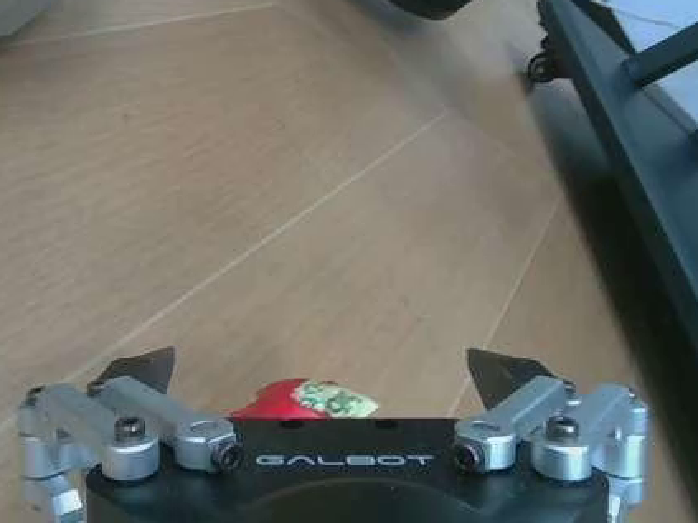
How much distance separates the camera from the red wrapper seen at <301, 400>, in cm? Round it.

24cm

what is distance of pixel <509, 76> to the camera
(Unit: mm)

798mm

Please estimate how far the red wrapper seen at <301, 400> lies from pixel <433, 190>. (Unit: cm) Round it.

30cm

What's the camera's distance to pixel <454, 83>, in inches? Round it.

26in

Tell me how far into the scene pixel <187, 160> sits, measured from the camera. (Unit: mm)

330mm

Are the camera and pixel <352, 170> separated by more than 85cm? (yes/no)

no

